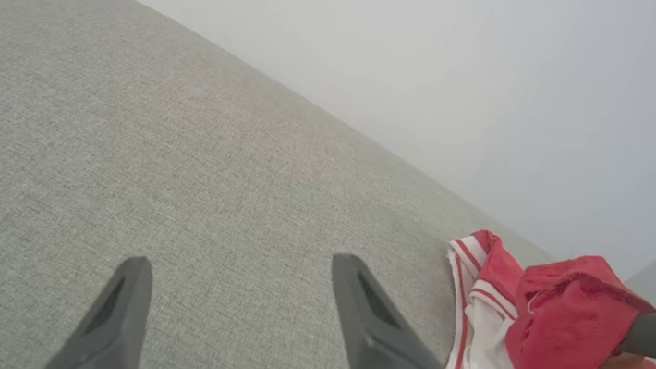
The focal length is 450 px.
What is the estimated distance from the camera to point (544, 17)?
0.620m

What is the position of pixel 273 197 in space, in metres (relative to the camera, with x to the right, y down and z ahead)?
(-0.038, 0.009, 0.305)

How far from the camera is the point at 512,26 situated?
0.629 m

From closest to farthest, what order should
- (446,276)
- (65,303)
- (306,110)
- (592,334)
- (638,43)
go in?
(65,303), (592,334), (446,276), (306,110), (638,43)

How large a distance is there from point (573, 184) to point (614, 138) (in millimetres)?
83

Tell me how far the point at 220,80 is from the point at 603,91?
522mm

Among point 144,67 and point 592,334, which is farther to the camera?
point 144,67

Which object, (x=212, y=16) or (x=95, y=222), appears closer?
(x=95, y=222)

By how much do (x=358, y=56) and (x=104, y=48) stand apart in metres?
0.396

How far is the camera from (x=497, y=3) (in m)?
0.618

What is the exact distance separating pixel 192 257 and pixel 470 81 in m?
0.544

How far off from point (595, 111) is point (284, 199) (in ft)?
1.773

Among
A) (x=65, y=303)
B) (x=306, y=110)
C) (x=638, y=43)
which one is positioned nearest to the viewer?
(x=65, y=303)

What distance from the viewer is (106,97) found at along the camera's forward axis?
0.962 ft

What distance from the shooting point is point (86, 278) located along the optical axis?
18.8cm

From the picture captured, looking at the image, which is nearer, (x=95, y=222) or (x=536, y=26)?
(x=95, y=222)

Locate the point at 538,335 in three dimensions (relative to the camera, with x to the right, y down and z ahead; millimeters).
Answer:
(114, 84, 270)

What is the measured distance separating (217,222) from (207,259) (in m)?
0.031

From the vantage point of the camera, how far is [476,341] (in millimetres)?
289

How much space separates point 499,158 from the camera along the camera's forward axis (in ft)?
2.373

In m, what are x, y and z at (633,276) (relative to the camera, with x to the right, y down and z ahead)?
(0.480, 0.147, 0.798)

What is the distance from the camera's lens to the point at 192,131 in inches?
12.46

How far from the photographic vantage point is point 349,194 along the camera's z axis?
1.181 ft
